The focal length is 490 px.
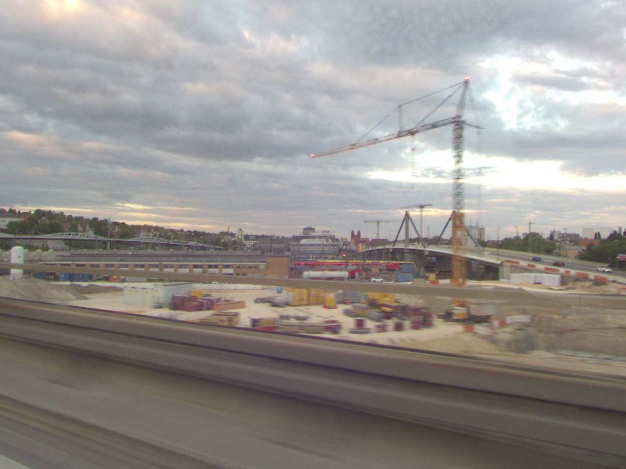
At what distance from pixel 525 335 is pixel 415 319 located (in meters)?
10.8

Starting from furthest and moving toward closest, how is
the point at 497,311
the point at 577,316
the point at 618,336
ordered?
1. the point at 497,311
2. the point at 577,316
3. the point at 618,336

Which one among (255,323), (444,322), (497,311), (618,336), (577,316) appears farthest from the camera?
(497,311)

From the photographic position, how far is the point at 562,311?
77.0 m

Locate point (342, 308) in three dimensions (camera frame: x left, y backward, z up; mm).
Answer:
(-3999, -66422, -9740)

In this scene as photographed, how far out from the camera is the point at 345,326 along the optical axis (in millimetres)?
53432

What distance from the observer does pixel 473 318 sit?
70.7 metres

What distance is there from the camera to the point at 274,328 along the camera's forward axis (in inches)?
1958

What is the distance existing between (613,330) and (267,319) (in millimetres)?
53722

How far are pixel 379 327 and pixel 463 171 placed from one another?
3462 cm

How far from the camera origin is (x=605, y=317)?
2897 inches

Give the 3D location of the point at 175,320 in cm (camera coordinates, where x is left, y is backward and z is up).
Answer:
(1515, -5319, -909)

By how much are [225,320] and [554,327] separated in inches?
2060

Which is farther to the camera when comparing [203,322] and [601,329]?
[601,329]

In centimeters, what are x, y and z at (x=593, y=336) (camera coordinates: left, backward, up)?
(-4111, -7187, -1433)

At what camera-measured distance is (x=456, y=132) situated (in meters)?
74.5

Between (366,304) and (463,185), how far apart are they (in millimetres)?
22947

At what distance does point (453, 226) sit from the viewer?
246 ft

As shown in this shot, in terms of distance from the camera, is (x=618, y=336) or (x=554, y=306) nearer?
(x=618, y=336)

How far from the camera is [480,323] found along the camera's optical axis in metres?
71.8

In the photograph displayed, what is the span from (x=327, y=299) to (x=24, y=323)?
209 feet

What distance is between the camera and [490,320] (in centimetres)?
7833

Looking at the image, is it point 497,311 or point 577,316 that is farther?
point 497,311
